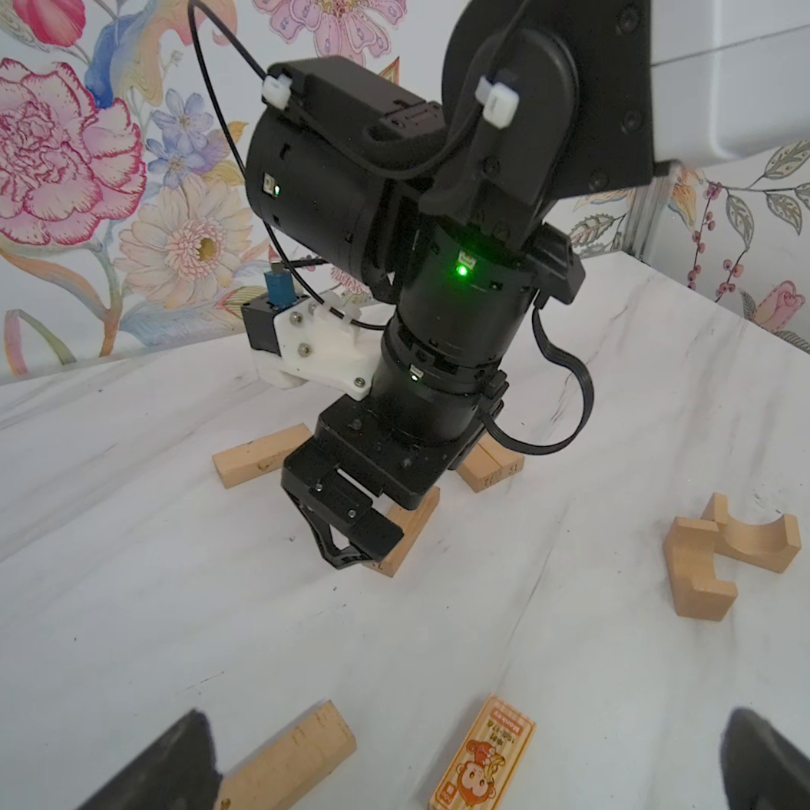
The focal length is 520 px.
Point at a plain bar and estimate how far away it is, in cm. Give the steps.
Location: (279, 781)
Edge pixels: (247, 757), (290, 807)
Size in the image = sqrt((290 - 247)**2 + (807 - 757)**2) = 66 px
Real size ~ 3.1 cm
Depth = focal length * real size / size in the image = 520 * 3.1 / 66 = 24.4 cm
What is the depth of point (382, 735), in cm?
28.0
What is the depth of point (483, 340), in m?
0.22
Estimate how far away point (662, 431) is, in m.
0.49
